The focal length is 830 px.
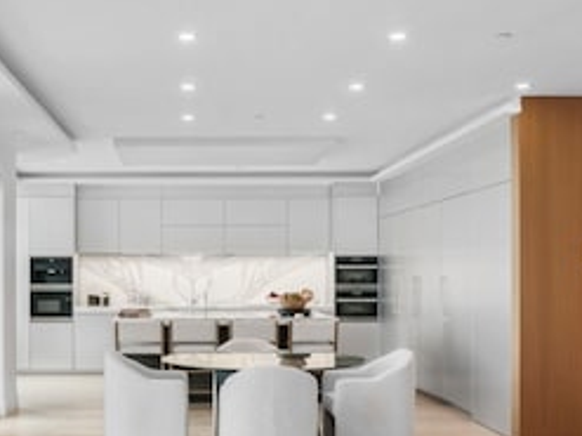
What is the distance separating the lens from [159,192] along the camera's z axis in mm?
10750

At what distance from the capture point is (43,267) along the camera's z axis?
1048cm

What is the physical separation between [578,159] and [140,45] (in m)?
3.62

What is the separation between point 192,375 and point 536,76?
4.45 meters

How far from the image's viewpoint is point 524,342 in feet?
21.9

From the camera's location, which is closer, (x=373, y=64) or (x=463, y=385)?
(x=373, y=64)

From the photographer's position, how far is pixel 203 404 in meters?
8.28

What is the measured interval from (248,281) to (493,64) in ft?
19.7

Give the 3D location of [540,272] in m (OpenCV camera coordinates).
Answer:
(1.89, 0.43, 6.72)

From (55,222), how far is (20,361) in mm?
1878

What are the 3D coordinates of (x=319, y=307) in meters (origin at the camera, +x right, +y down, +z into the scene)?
(0.34, 1.19, 11.05)

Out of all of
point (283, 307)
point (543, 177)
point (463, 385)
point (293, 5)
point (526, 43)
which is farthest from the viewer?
point (283, 307)

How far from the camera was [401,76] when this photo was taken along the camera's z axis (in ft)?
19.8

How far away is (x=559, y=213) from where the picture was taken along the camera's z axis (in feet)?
22.2

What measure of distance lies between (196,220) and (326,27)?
245 inches

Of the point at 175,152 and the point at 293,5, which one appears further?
the point at 175,152

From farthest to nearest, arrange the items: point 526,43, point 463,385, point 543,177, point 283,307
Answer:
point 283,307 → point 463,385 → point 543,177 → point 526,43

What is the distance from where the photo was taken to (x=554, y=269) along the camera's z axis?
22.1 ft

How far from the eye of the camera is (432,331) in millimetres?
8876

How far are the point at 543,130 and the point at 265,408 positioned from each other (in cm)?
328

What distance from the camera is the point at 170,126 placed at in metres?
7.65

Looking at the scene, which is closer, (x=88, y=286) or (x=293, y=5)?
(x=293, y=5)

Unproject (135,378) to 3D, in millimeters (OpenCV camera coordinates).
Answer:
(-1088, 1120, 5670)
